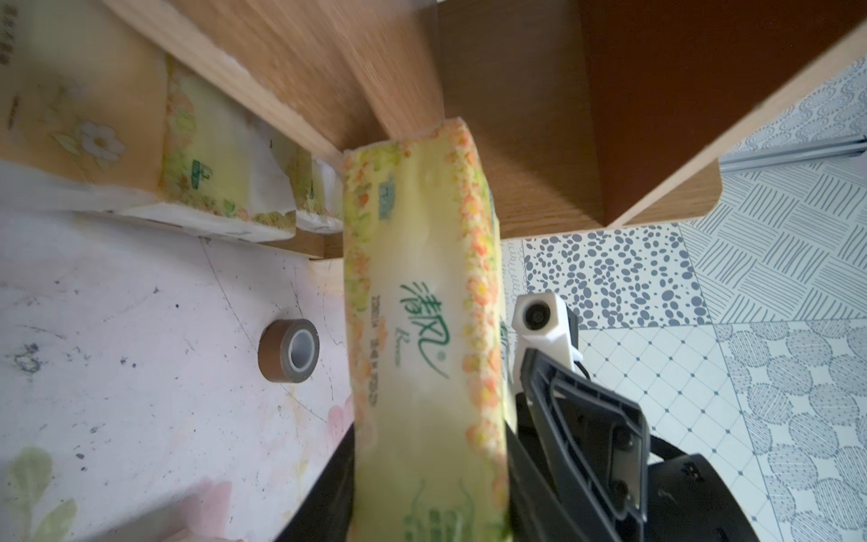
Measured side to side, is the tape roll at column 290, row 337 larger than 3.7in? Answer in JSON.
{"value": false}

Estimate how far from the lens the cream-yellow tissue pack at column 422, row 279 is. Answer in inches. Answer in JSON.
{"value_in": 2.8}

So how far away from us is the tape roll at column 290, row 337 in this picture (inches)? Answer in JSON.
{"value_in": 11.2}

